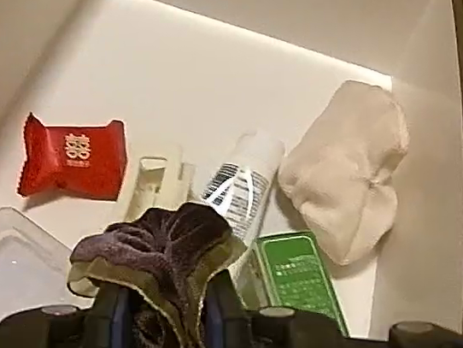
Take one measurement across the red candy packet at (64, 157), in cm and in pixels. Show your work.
Physical span ≈ 5.6 cm
Opposite edges: (25, 155), (127, 162)
Span in pixels = √((127 - 25)² + (162 - 155)²) = 102 px
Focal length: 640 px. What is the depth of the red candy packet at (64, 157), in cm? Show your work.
Depth = focal length · physical span / span in pixels = 640 · 5.6 / 102 = 35.1 cm
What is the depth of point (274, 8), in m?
0.45
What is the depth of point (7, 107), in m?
0.38
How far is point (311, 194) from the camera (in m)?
0.34
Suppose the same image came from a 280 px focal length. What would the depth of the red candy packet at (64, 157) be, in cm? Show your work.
Depth = focal length · physical span / span in pixels = 280 · 5.6 / 102 = 15.4 cm
